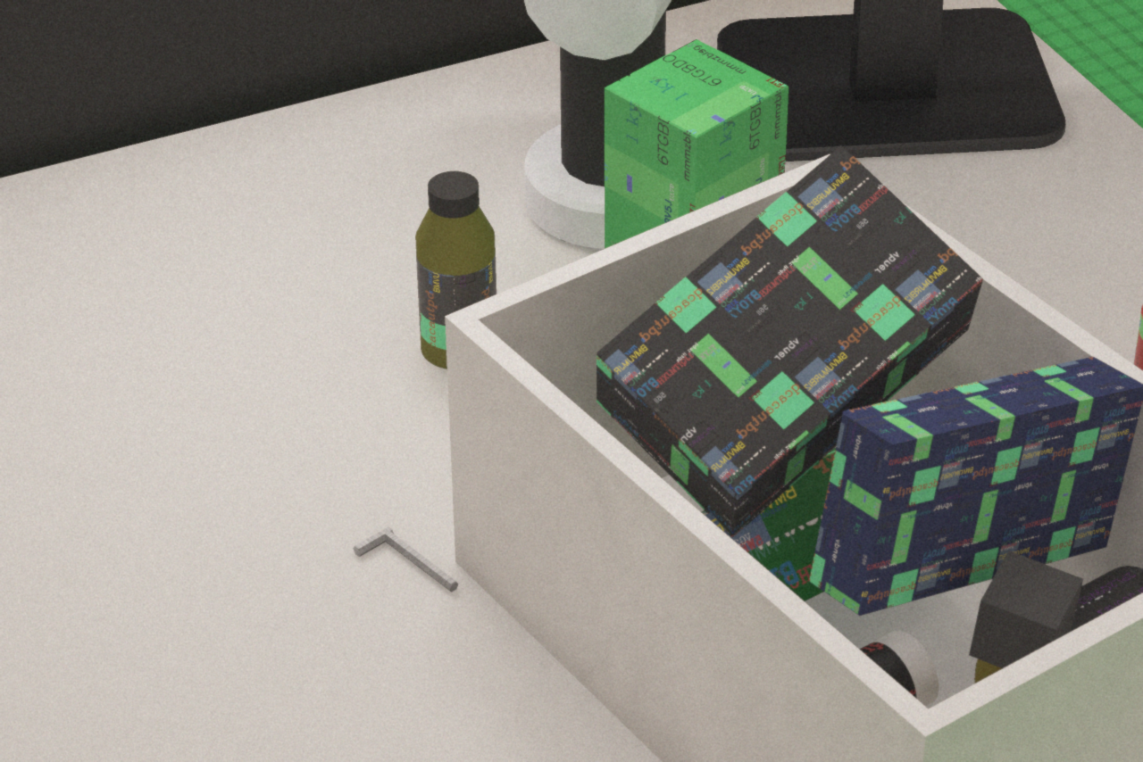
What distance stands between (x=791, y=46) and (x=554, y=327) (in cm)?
54.1

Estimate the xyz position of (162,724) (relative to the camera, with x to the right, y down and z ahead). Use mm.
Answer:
(-213, 179, 1548)

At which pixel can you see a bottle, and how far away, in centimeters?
(452, 258), 173.3 centimeters

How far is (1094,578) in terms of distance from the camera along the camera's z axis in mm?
1581

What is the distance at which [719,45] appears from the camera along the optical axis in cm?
205.8

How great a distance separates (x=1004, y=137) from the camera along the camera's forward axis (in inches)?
77.21

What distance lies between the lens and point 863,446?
4.578 feet

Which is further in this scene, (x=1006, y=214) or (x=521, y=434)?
(x=1006, y=214)

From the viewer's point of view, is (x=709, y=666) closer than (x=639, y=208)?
Yes

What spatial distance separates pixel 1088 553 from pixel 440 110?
2.064 ft

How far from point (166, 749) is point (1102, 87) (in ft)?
6.27

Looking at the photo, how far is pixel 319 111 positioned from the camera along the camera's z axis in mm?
2011

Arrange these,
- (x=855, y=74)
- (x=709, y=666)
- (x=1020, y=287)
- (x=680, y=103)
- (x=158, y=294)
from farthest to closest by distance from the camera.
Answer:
(x=855, y=74) → (x=158, y=294) → (x=680, y=103) → (x=1020, y=287) → (x=709, y=666)

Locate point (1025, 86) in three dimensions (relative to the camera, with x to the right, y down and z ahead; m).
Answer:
(0.308, -0.199, 2.010)

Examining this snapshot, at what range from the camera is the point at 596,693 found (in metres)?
1.56

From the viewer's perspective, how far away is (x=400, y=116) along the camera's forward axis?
200.5cm

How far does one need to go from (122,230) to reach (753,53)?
0.46m

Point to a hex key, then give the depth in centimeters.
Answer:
[407, 553], 164.5 centimeters

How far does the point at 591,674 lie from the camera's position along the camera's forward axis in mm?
1555
